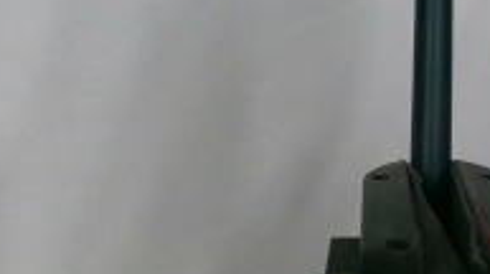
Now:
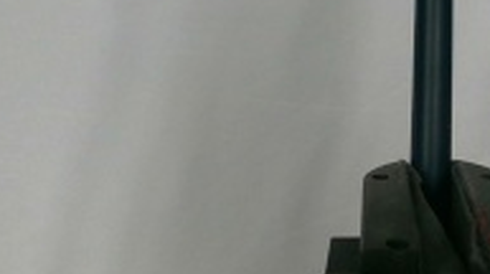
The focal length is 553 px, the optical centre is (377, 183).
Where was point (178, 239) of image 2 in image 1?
[168, 21]
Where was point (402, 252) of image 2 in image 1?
on the gripper
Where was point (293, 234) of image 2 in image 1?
[313, 23]
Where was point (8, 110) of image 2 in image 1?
out of view
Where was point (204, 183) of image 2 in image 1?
out of view
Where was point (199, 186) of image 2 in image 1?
out of view
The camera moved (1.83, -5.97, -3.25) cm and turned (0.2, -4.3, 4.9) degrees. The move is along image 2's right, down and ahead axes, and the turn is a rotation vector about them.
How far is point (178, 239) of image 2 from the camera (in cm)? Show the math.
Same point in image 1: (168, 21)
Lens distortion: small
Without the rotation = (168, 21) rotated by (-0.2, 4.3, -4.9) degrees = (202, 43)
Shift in y = 43 − 239 = -196 px
Pixels from centre = 43 − 183 = -140 px
Depth = (focal length × move down − pixels from centre × move ahead) ÷ shift = (553 × (-5.97) − (-140) × (-3.25)) ÷ (-196) = (-3301.41 − 455) ÷ (-196) = -3756.41 ÷ (-196) = 19.2 cm
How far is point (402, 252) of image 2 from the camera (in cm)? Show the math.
Same point in image 1: it moves with the camera, so can't triangulate
Estimated depth ≈ 7.6 cm
